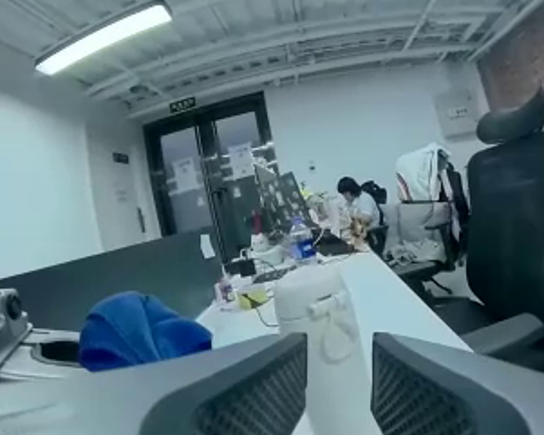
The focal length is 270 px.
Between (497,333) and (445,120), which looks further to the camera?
(445,120)

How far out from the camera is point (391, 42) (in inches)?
107.27

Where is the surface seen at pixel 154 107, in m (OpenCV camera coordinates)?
(-1.564, -1.388, 3.409)

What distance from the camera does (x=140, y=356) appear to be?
164 millimetres

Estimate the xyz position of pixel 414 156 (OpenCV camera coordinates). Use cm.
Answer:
(100.0, -43.9, 173.5)

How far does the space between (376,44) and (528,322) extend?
3.442m

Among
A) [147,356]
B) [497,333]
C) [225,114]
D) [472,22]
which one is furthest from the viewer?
[225,114]

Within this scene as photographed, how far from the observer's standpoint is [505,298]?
0.615m

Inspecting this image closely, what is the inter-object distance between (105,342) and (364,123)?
11.536ft

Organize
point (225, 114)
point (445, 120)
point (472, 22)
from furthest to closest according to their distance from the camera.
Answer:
point (225, 114) → point (445, 120) → point (472, 22)

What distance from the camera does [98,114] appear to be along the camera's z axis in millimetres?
2957

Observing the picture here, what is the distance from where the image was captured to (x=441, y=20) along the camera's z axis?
6.793 ft

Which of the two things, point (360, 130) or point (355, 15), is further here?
point (360, 130)

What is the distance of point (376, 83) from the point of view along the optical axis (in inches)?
122.61

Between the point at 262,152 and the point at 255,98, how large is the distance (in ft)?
2.506

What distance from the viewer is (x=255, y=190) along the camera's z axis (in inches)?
145.82

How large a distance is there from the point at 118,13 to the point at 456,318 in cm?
297.6

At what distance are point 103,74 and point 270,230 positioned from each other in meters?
2.720

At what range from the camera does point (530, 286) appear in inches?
19.55

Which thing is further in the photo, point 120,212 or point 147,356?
point 120,212

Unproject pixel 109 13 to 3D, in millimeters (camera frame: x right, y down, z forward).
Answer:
(-1424, -1609, 1848)

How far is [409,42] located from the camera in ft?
8.079

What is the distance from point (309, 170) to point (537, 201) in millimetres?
2984
